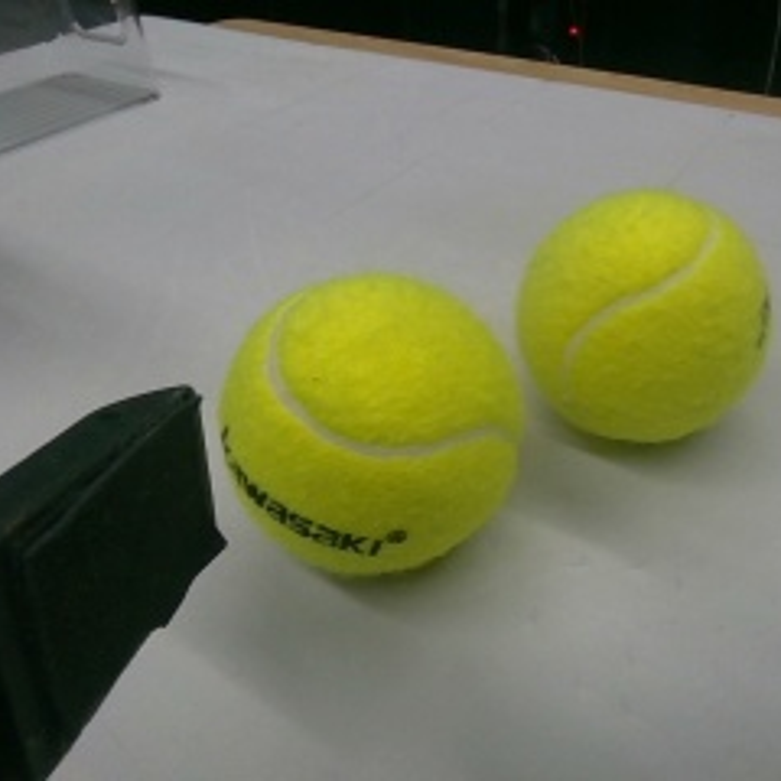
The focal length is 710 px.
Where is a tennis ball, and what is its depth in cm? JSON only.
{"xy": [369, 401], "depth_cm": 12.9}
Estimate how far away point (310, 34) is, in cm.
55.8
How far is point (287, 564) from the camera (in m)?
0.171
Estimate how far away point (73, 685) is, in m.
0.063
